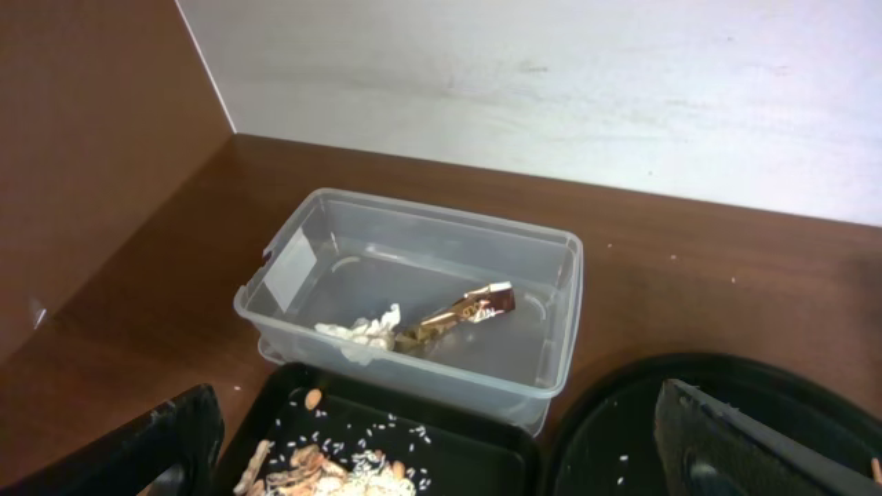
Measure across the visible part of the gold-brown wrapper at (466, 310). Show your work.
True size ≈ 14.1 cm
Edge pixels: (396, 339), (514, 291)
Apparent size = √((514 - 396)² + (339 - 291)²) = 127 px
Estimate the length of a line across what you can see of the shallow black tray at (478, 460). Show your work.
True size ≈ 26.3 cm
Edge pixels: (239, 429), (520, 429)
Apparent size = 520 - 239 = 281 px
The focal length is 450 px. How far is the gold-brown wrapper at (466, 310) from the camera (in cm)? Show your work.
Distance = focal length · true size / apparent size = 450 · 14.1 / 127 = 50.0 cm
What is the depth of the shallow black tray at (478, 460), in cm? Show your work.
Distance = focal length · true size / apparent size = 450 · 26.3 / 281 = 42.1 cm
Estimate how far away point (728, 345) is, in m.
0.49
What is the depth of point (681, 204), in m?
0.64
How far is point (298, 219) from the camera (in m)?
0.51
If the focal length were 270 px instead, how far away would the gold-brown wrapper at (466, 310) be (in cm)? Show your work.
Distance = focal length · true size / apparent size = 270 · 14.1 / 127 = 30.0 cm
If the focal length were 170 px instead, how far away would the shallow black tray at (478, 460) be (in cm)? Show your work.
Distance = focal length · true size / apparent size = 170 · 26.3 / 281 = 15.9 cm
